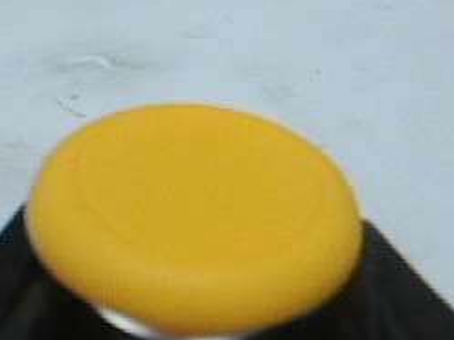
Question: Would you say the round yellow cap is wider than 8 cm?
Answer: no

